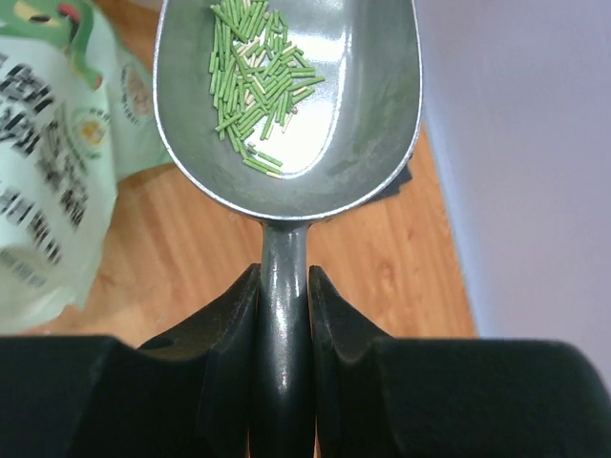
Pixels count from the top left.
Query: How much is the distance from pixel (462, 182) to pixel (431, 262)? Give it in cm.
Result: 14.0 cm or so.
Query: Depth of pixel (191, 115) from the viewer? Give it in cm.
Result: It's 12.2 cm away.
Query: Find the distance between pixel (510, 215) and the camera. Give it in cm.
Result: It's about 55.1 cm away.
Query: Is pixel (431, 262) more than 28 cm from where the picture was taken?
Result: Yep
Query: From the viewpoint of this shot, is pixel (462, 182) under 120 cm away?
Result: Yep
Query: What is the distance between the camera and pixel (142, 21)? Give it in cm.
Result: Estimated at 39.4 cm.
